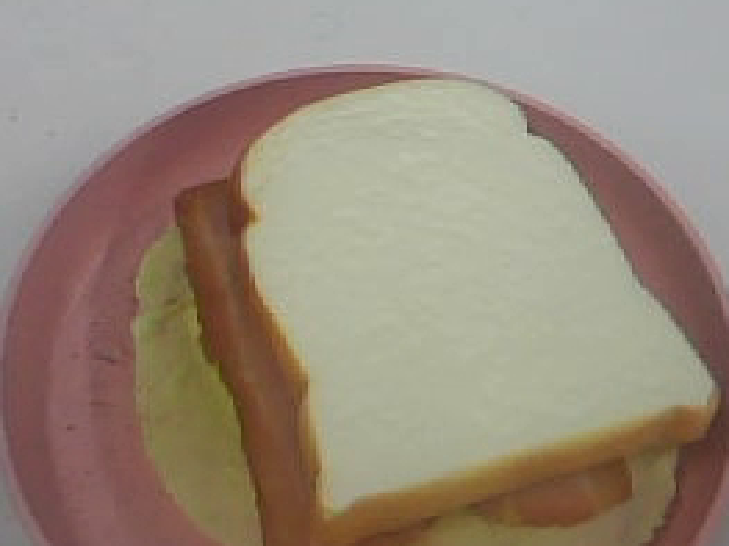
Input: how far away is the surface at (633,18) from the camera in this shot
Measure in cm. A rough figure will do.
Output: It's about 52 cm away.
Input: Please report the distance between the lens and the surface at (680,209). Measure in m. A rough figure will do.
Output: It's about 0.42 m away.
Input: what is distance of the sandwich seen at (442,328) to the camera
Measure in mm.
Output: 370 mm, roughly.
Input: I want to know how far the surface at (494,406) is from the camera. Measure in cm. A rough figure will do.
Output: About 36 cm from the camera.
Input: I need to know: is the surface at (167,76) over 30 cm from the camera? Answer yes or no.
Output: yes
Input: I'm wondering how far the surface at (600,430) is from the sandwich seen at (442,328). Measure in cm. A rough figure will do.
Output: My estimate is 5 cm.
